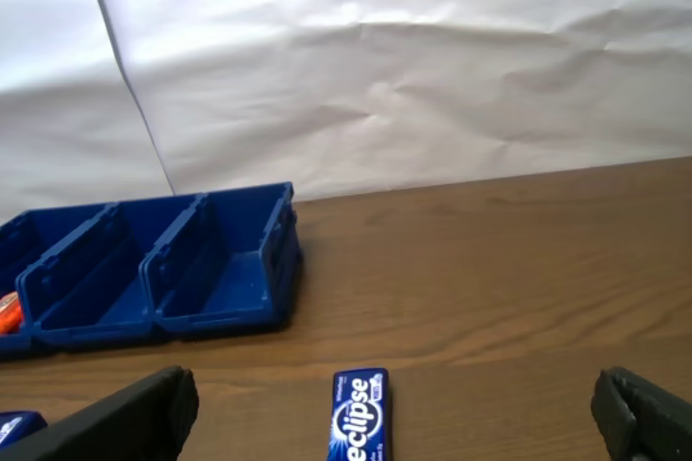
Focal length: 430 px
(1) How far do the fingertips need to slide left or right to match up with the tray near (159, 264)? In centimeters, please.
Solution: Something like 20.7 cm left.
(2) From the fingertips, how far forward (along the gripper axis) is the tray near (159, 264)? In centimeters, please.
Solution: That'd be 22.3 cm.
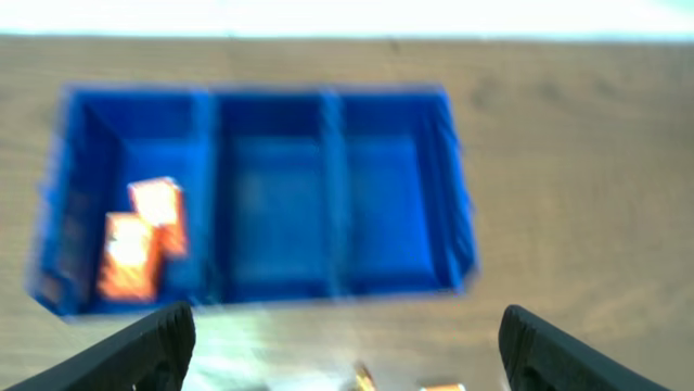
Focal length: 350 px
(3) How far do the fingertips need to slide left or right to match up with the blue tray near (455, 206)? In centimeters, please.
Solution: Something like 8.0 cm right.
(4) From the fingertips, how far forward (along the gripper axis) is the blue tray near (455, 206)? In centimeters, please.
Solution: That'd be 17.8 cm.
